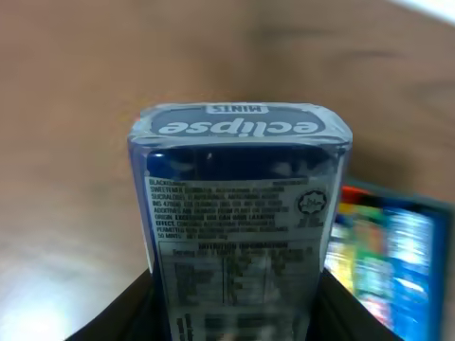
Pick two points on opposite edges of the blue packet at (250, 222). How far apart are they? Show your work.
Real span ≈ 4.3 cm
Endpoints: (142, 222), (332, 222)
Span in the image = 332 - 142 = 190 px
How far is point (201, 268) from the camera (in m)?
0.07
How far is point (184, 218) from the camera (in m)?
0.07
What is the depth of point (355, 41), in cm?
33.8
